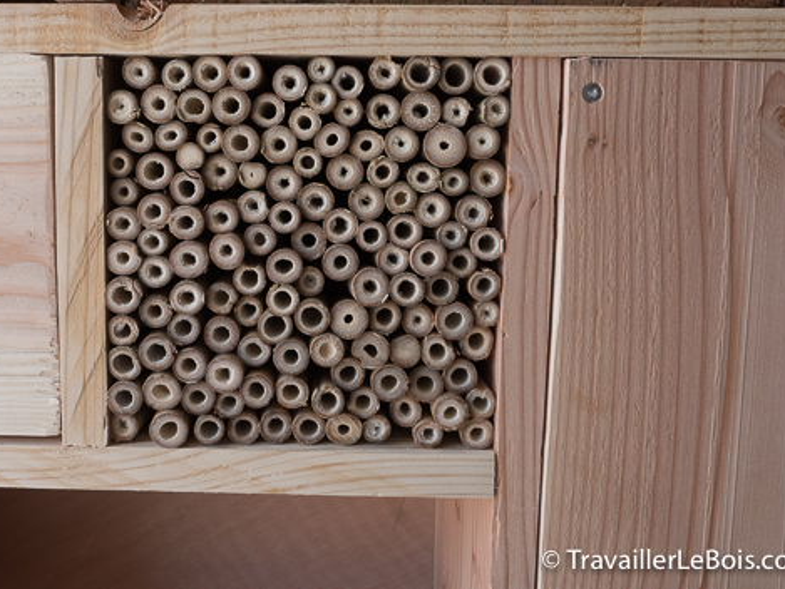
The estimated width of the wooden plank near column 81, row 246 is 17 mm.
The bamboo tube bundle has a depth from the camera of 386 mm.
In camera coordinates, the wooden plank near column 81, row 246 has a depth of 384 mm.
